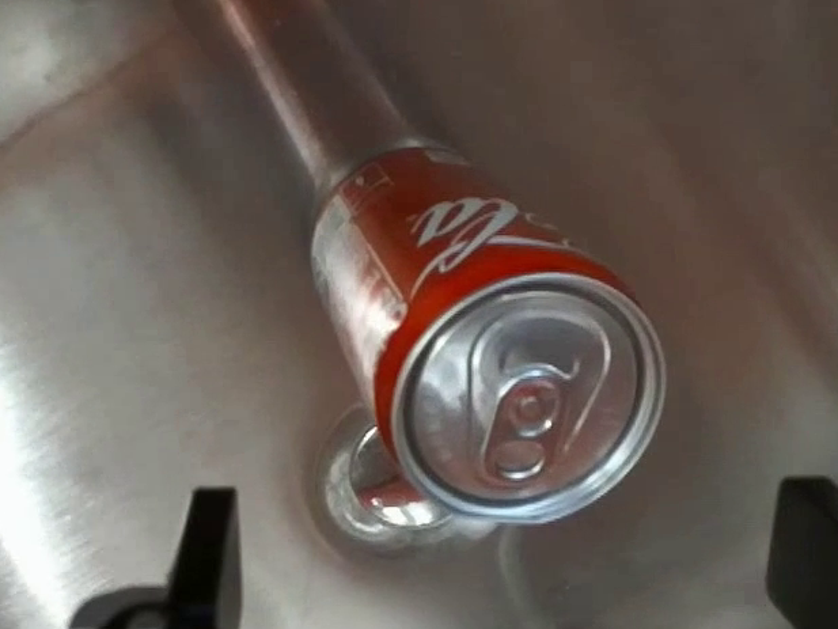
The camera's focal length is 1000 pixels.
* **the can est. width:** 2 inches.
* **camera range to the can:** 7 inches.
